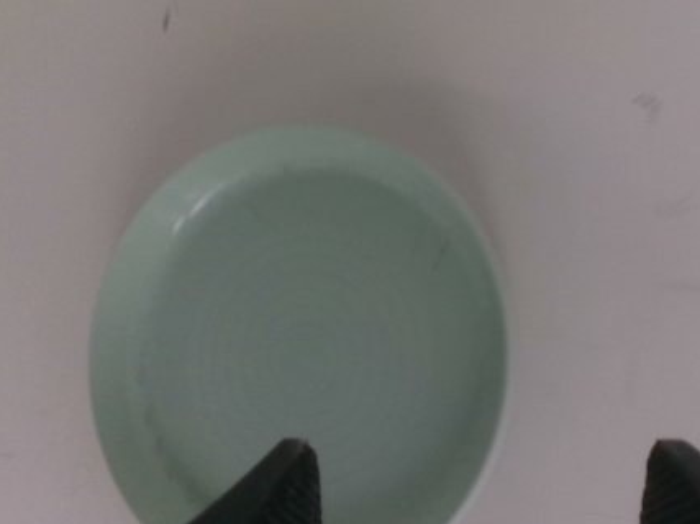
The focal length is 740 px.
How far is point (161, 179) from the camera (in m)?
0.347
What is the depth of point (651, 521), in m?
0.112
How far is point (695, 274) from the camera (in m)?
0.278
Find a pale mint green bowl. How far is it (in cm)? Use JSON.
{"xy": [302, 343], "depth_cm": 32.0}
